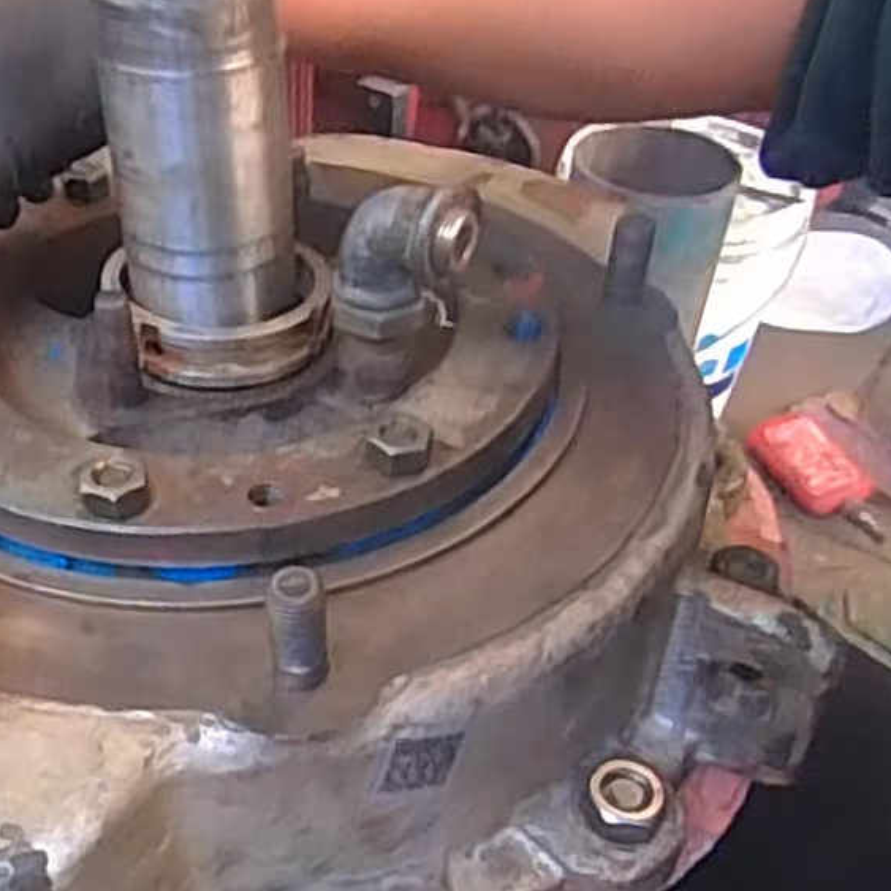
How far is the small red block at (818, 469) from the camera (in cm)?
133.8
